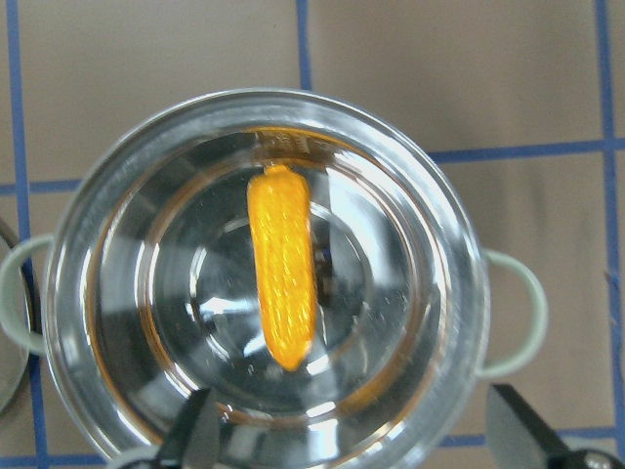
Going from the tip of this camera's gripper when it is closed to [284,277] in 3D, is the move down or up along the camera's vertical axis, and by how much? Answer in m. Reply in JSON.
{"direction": "up", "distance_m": 0.031}

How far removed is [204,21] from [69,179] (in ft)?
0.566

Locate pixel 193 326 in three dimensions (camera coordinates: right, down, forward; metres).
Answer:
(-0.090, 0.069, 0.327)

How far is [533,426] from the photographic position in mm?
115

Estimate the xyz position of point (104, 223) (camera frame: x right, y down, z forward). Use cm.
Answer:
(-12.4, -0.5, 26.1)

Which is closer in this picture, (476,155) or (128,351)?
(128,351)

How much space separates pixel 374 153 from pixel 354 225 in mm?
85

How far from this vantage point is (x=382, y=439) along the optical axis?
0.827 ft

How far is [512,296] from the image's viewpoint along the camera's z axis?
0.364 meters

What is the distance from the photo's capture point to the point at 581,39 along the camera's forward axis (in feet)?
1.178

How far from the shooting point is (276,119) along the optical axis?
251 millimetres

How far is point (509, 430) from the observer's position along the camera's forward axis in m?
0.122

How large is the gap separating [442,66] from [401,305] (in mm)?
195

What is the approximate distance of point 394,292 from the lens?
0.316 m

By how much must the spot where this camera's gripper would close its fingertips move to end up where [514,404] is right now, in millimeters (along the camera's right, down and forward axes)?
(44, -12, -33)

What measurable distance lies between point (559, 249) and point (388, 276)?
0.498 feet

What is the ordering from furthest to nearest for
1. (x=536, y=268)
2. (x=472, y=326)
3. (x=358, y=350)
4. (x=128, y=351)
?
(x=536, y=268) > (x=358, y=350) > (x=128, y=351) > (x=472, y=326)

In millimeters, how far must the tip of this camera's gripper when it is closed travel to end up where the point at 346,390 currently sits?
161

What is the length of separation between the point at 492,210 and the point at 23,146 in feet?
1.284

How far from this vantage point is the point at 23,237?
0.378 metres

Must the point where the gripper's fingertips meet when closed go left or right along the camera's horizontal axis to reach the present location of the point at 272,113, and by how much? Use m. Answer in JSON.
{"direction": "left", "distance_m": 0.036}

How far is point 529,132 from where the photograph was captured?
0.362 meters

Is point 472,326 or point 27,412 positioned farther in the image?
point 27,412

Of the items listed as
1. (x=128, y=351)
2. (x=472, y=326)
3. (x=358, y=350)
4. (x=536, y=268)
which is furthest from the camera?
(x=536, y=268)

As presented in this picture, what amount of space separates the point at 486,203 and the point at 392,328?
0.438 ft

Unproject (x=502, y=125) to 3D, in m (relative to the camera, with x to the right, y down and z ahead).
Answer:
(0.148, -0.085, 0.362)
